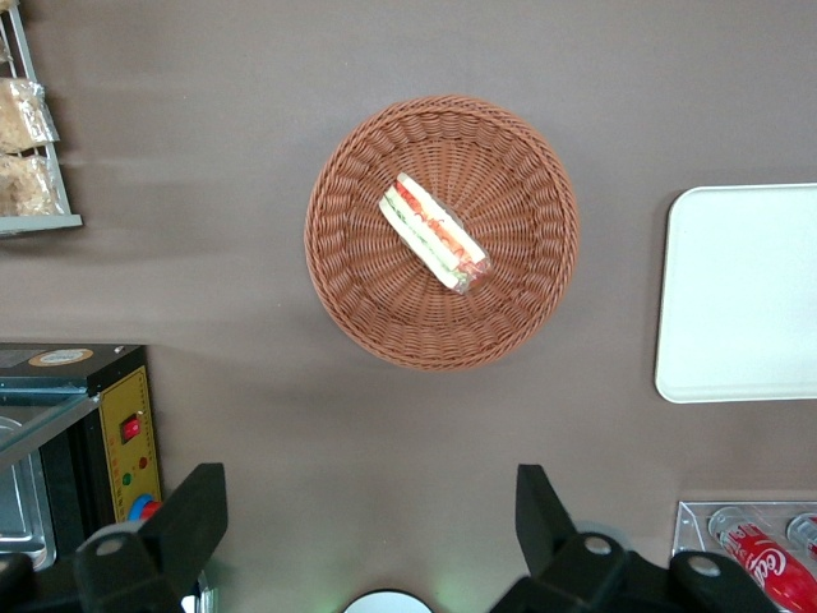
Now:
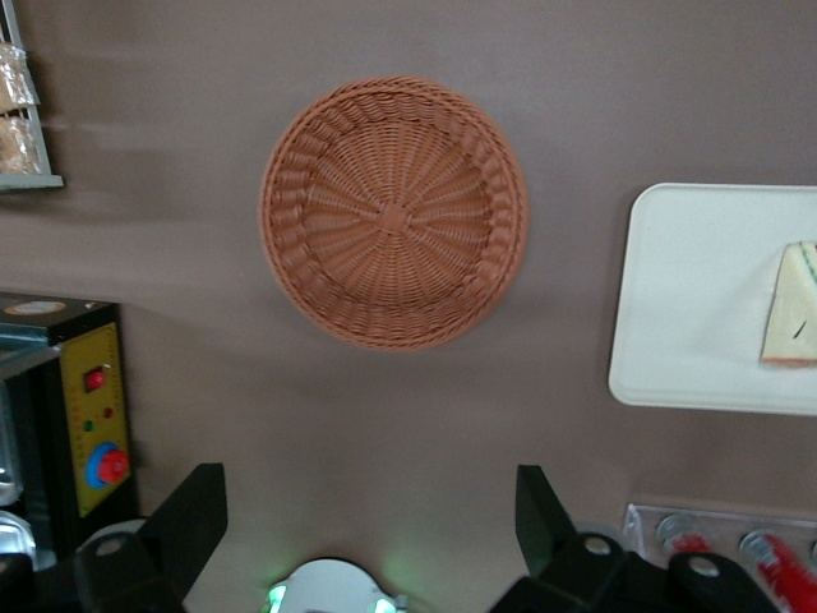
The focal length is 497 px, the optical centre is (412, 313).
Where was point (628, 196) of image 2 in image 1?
[665, 201]
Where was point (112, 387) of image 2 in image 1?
[145, 435]
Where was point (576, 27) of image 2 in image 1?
[608, 41]
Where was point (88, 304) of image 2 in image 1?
[117, 349]
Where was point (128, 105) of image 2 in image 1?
[152, 137]
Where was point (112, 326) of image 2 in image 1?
[142, 369]
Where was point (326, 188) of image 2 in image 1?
[368, 211]
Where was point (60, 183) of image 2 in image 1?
[79, 222]
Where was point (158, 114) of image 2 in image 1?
[185, 144]
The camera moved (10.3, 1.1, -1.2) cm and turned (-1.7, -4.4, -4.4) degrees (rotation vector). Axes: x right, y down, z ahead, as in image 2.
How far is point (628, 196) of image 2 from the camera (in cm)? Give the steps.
In image 1: (665, 201)
Lens distortion: small
With the camera's turn undone = (665, 201) rotated by (1.7, 4.4, 4.4) degrees = (726, 202)
Parallax in x = 726 − 628 = 98 px
Pixels from centre = 726 − 412 = 314 px
Depth = (focal length × move right − pixels from centre × move ahead) / parallax = (497 × 10.3 − 314 × (-1.2)) / 98 = (5119.1 − (-376.8)) / 98 = 5495.9 / 98 = 56.1 cm
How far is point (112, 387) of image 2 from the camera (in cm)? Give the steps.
In image 1: (145, 435)
Lens distortion: small
With the camera's turn undone = (145, 435) rotated by (1.7, 4.4, 4.4) degrees = (186, 397)
Parallax in x = 186 − 112 = 74 px
Pixels from centre = 186 − 412 = -226 px
Depth = (focal length × move right − pixels from centre × move ahead) / parallax = (497 × 10.3 − (-226) × (-1.2)) / 74 = (5119.1 − 271.2) / 74 = 4847.9 / 74 = 65.5 cm
